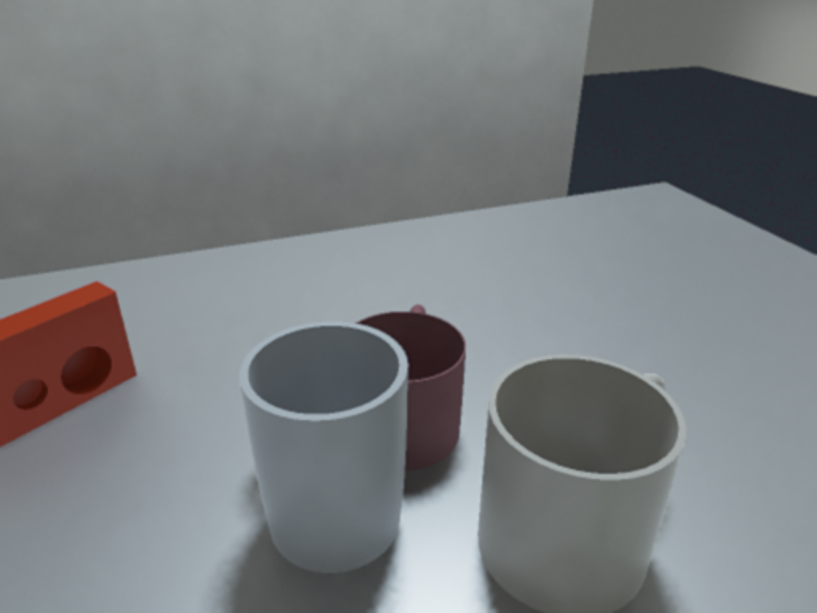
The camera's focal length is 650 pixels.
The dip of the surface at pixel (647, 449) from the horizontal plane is 90 deg.
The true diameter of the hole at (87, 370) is 3.4 centimeters.
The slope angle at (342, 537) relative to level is 87 deg.
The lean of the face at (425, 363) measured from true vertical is 1 deg.
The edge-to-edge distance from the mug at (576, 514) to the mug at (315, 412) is 3.8 centimeters.
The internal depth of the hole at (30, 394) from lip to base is 0.7 centimeters.
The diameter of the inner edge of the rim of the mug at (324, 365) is 6.9 centimeters.
